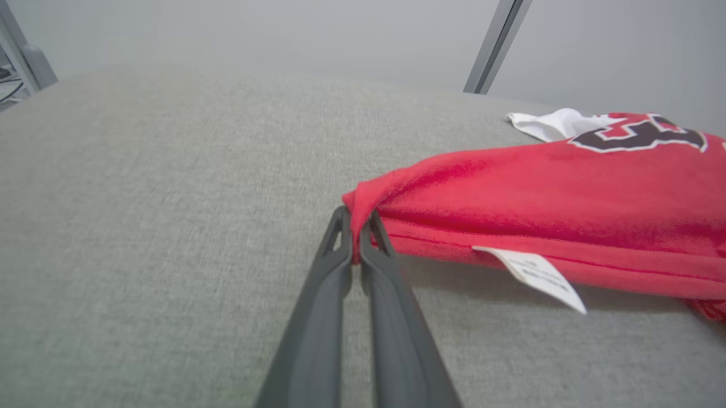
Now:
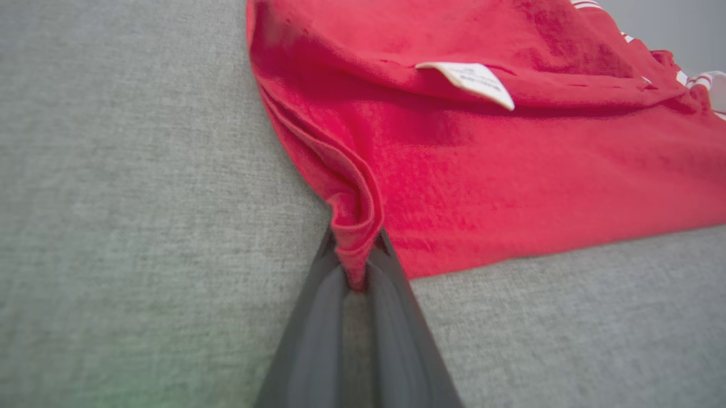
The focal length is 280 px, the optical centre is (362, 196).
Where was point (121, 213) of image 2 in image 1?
[271, 246]
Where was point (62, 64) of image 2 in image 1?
[229, 162]
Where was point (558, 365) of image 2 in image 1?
[557, 367]
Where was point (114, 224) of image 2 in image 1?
[267, 252]
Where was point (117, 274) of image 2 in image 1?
[270, 279]
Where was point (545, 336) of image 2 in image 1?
[546, 346]
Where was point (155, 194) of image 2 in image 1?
[288, 237]
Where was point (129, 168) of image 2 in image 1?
[273, 222]
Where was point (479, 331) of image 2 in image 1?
[493, 335]
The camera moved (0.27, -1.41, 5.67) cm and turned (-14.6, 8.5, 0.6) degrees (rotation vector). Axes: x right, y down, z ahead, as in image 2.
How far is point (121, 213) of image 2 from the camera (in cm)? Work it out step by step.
Match in image 1: (271, 246)
Lens distortion: small
With the camera's turn undone = (271, 246) rotated by (14.6, -8.5, -0.6) degrees = (224, 176)
Disparity in x = 224 − 121 = 103 px
Pixels from centre = 224 − 362 = -138 px
Depth = (focal length × move right − pixels from centre × move ahead) / disparity = (280 × 0.27 − (-138) × 5.67) / 103 = (75.6 − (-782.46)) / 103 = 858.06 / 103 = 8.3 cm
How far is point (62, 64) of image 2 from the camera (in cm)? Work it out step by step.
Match in image 1: (229, 162)
Lens distortion: too large to triangulate
Depth by eye ≈ 10.1 cm
